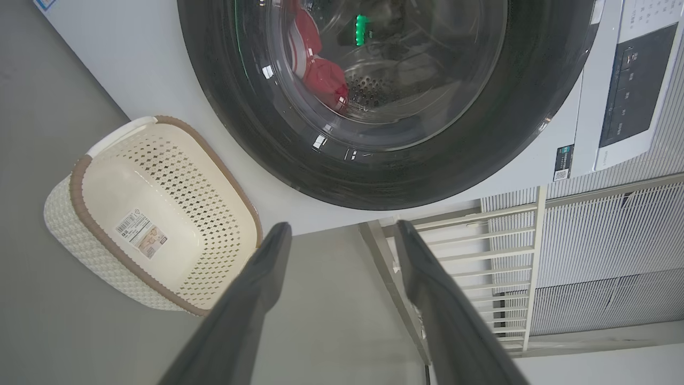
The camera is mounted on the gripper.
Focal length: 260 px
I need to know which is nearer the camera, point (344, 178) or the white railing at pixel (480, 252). Point (344, 178).
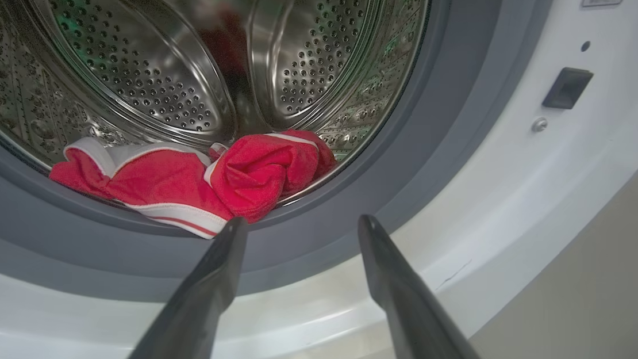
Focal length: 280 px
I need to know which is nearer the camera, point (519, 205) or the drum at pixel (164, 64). Point (519, 205).
